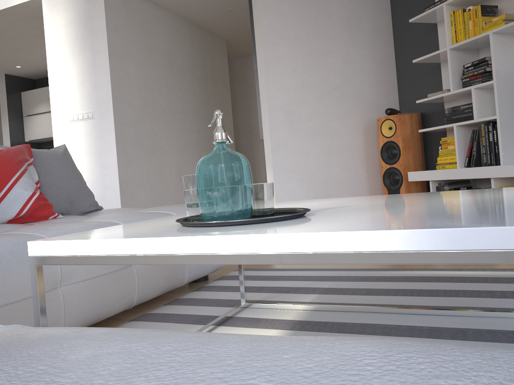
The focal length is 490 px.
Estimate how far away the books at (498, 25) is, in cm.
354.2
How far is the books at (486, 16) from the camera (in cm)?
365.0
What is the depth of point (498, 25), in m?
3.538
